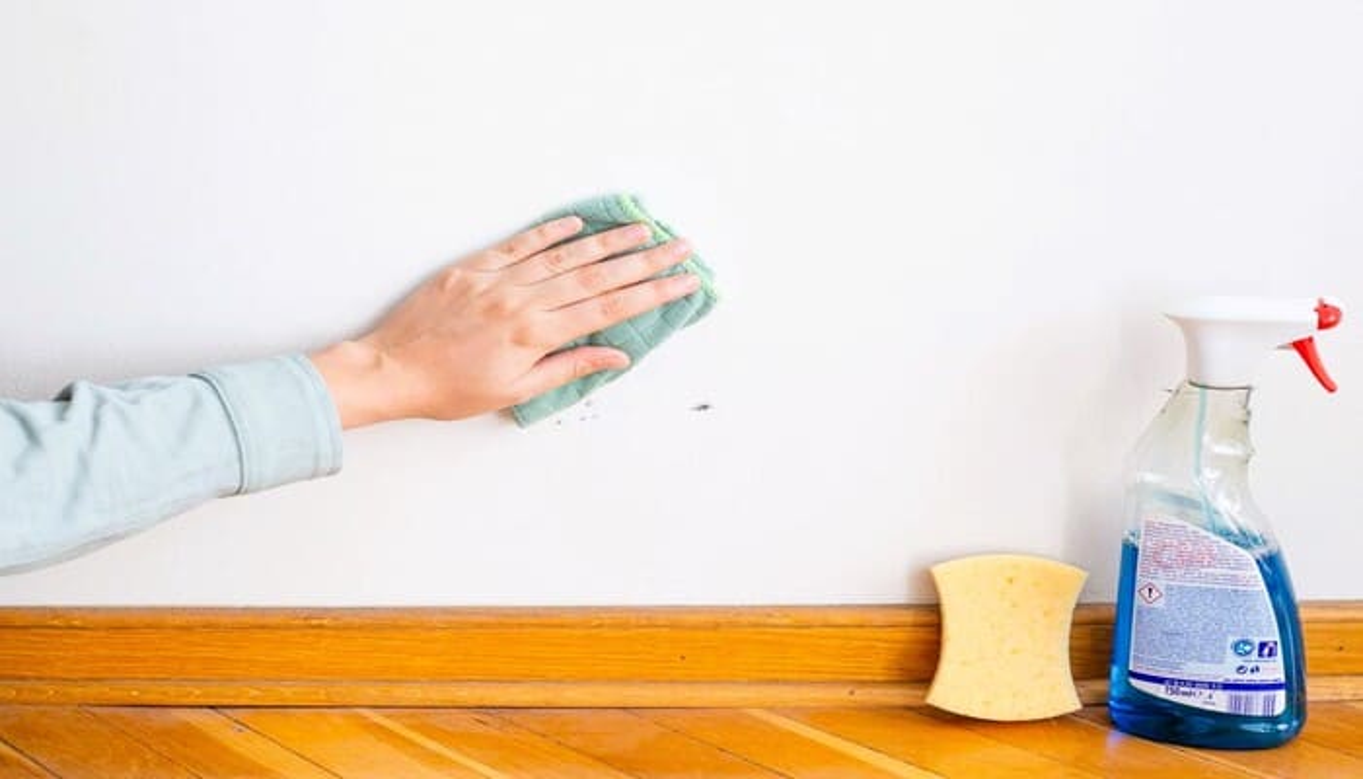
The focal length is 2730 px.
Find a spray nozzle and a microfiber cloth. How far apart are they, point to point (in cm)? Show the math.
Spray nozzle: at (1251, 335), depth ≈ 160.1 cm
Microfiber cloth: at (626, 330), depth ≈ 164.1 cm
Offset in the image plane ≈ 36.7 cm
Depth offset = 164.1 - 160.1 = 4.0 cm
Total distance = √(offset in the image plane² + depth offset²) = √(36.7² + 4.0²) = 36.9 cm
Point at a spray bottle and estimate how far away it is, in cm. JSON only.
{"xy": [1210, 548], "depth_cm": 160.5}
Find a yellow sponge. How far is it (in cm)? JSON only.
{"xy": [1005, 637], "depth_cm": 167.2}
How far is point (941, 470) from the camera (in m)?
1.692
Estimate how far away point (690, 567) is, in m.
1.696
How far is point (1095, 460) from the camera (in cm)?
169.8
